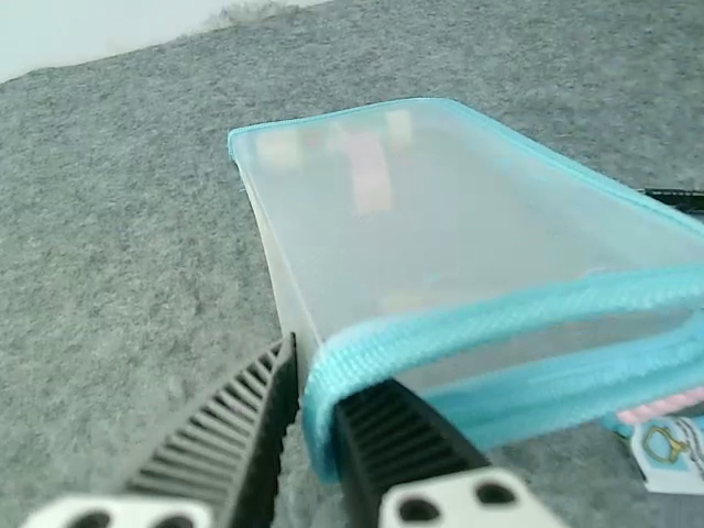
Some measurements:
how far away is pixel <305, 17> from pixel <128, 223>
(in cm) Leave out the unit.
18.4

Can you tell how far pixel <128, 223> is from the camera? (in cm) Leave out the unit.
23.9

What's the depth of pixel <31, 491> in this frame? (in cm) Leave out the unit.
17.8

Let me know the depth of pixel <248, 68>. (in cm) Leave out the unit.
29.9

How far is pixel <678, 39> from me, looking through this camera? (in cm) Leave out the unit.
26.6

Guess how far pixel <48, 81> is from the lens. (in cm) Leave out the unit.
31.1

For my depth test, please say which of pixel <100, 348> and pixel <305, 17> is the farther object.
pixel <305, 17>

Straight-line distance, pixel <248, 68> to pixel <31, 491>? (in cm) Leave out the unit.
23.9

